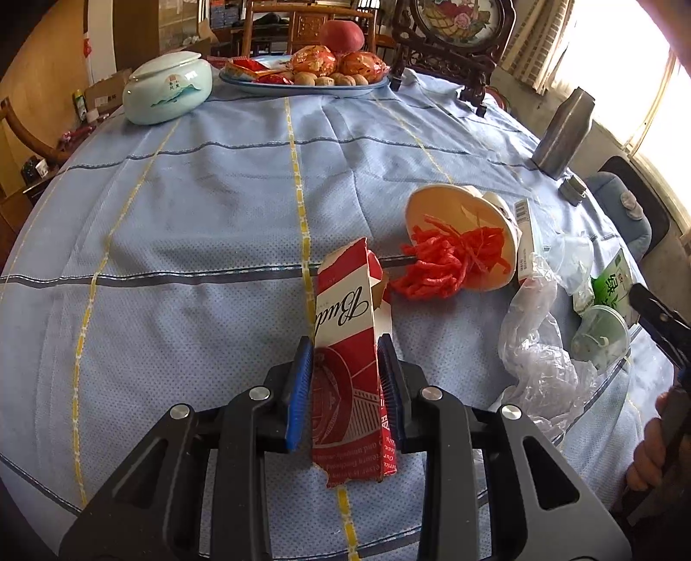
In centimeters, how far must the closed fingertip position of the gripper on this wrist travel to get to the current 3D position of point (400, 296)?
5.0

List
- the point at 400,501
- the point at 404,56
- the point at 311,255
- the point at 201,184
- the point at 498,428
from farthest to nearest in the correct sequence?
the point at 404,56 > the point at 201,184 > the point at 311,255 > the point at 400,501 > the point at 498,428

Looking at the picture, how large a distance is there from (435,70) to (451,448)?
65.7 cm

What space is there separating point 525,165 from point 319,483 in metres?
0.499

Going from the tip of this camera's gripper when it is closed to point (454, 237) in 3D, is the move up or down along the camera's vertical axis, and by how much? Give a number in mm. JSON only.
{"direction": "up", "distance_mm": 57}

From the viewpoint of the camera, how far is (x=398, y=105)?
36.8 cm

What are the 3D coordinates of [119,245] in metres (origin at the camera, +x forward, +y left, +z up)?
(0.145, 0.171, 0.023)

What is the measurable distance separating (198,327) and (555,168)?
0.560 metres

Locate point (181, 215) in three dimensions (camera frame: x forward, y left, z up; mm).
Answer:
(170, 126, 46)

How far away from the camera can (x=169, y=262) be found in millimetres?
146

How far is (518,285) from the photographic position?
0.596 ft

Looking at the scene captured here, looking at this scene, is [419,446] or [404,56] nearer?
[419,446]

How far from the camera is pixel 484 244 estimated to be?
0.443 ft

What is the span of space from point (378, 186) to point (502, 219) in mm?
119

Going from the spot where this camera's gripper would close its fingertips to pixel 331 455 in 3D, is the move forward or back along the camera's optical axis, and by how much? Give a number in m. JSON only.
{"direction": "back", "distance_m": 0.035}

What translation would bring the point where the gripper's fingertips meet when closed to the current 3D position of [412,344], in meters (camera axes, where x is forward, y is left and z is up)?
(0.014, -0.038, -0.004)

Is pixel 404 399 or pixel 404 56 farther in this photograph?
pixel 404 56

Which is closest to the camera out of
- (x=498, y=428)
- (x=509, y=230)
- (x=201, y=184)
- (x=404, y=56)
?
(x=498, y=428)

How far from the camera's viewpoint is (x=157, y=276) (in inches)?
5.48

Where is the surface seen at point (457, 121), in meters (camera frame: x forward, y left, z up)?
(0.383, -0.196, 0.274)

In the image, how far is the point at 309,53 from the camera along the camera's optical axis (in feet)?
1.036

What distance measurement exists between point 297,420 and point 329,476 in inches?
2.03

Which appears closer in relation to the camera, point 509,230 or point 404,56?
point 509,230

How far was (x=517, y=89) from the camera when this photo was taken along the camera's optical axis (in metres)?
1.050

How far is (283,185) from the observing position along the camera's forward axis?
0.667ft

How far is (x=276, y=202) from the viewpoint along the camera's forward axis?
19.0cm

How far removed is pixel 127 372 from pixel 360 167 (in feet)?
0.805
